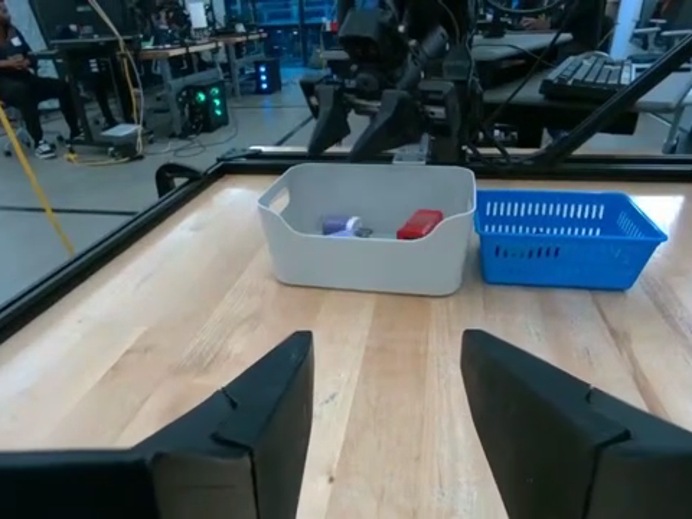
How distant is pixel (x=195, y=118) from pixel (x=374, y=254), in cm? Around 454.7cm.
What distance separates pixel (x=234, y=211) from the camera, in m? Around 0.620m.
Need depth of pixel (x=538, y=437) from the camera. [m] Around 0.072m.
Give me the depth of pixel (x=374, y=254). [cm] Around 40.4cm.
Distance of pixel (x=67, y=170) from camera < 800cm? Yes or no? Yes.
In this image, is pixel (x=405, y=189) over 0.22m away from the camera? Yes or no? Yes.
